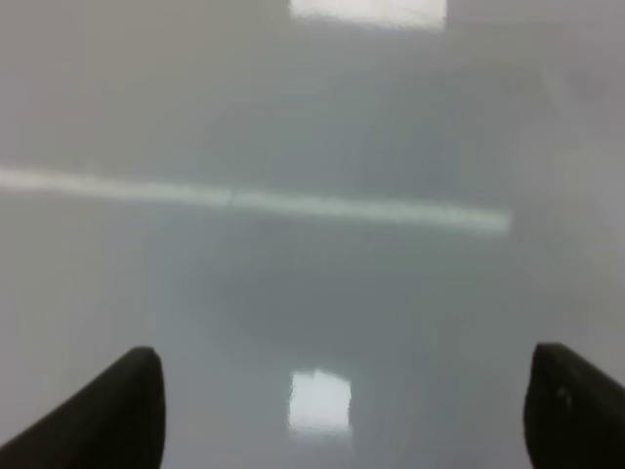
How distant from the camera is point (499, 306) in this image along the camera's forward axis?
89.4 cm

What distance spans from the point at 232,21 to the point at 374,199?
1.282ft

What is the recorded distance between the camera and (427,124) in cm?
95.2

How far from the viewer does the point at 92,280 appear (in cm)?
95.6

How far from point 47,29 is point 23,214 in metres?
0.325

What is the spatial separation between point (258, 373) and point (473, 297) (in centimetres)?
34.5

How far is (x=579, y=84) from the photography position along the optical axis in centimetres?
94.1

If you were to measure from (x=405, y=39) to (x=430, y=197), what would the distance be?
268 mm

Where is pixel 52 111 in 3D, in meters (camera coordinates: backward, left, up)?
(-1.010, 0.436, 0.201)

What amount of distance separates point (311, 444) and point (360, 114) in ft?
1.695

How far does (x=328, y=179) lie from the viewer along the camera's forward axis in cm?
95.2

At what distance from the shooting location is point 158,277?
3.108 ft

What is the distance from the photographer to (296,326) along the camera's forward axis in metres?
0.914

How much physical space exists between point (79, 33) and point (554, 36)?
0.789 m

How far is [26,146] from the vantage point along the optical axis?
100.4 cm

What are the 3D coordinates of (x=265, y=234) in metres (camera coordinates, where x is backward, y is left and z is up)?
(-0.945, 0.074, -0.004)

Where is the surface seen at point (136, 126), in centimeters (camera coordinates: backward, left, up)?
(-99.5, 29.2, 17.4)

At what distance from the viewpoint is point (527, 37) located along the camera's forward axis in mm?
961
